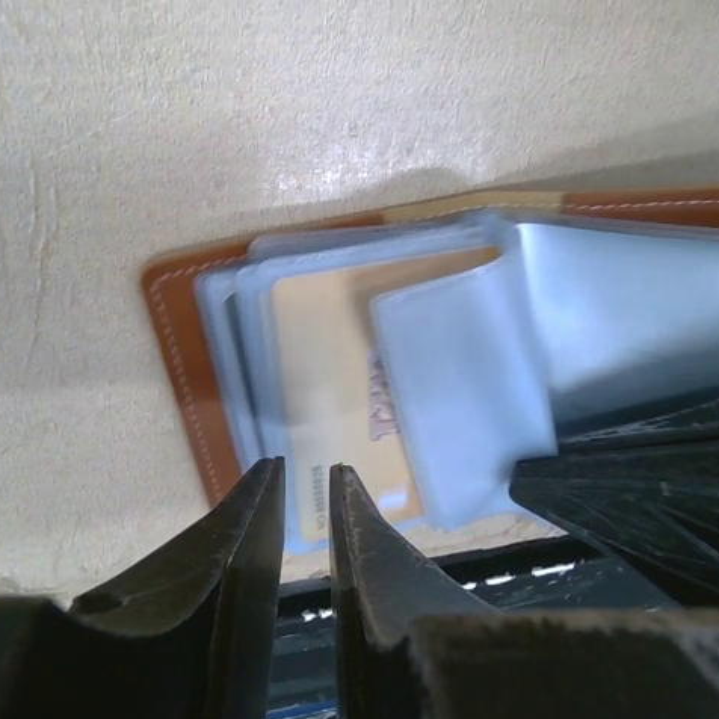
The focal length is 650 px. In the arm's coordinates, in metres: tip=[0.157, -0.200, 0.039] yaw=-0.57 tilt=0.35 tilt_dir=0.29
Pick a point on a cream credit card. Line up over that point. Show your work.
Cream credit card: at (342, 422)
Where the gripper would land: (286, 406)
Offset right in the picture ≈ 0.015 m
Offset up in the picture ≈ -0.007 m
Picture right, in the arm's axes = (cos(yaw), sin(yaw)) = (cos(-0.57), sin(-0.57)) = (0.842, -0.540)
Picture up, in the arm's axes = (-sin(yaw), cos(yaw)) = (0.540, 0.842)
Move = offset right × picture right + offset up × picture up = 0.015 × (0.842, -0.540) + (-0.007) × (0.540, 0.842) = (0.009, -0.014) m
Target = tip + move = (0.157, -0.200) + (0.009, -0.014) = (0.166, -0.214) m
Length of the move = √(0.009² + (-0.014)²) = 0.017 m
Lined up already (within 0.02 m)? 0.017 < 0.02, so yes
